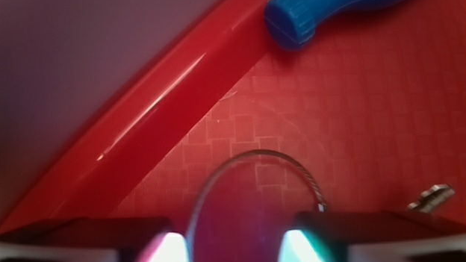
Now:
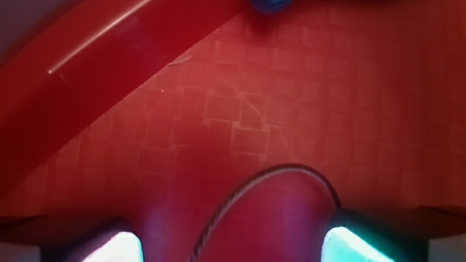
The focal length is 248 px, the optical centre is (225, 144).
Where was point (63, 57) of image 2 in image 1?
[148, 106]
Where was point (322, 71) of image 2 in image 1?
[339, 86]
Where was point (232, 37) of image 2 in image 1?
[265, 72]
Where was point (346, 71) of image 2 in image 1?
[358, 83]
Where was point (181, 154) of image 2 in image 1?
[241, 168]
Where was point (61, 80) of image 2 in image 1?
[148, 123]
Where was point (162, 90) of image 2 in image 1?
[218, 120]
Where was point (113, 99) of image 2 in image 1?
[181, 133]
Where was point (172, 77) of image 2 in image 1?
[224, 109]
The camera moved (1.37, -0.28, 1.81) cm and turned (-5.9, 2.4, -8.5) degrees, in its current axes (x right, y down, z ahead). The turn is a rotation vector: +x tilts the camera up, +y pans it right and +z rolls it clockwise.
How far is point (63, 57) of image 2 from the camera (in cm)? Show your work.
Match in image 1: (148, 106)
Lens distortion: too large to triangulate
Estimated depth ≈ 5.5 cm
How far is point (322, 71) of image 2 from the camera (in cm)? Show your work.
Match in image 1: (339, 86)
Lens distortion: small
Without the rotation = (339, 86) rotated by (5.9, -2.4, 8.5) degrees = (339, 77)
Shift in x = 339 − 322 = 17 px
Pixels from centre = 339 − 225 = 114 px
Depth = (focal length × move right − pixels from centre × move ahead) ÷ shift = (248 × 1.37 − 114 × 1.81) ÷ 17 = (339.76 − 206.34) ÷ 17 = 133.42 ÷ 17 = 7.8 cm
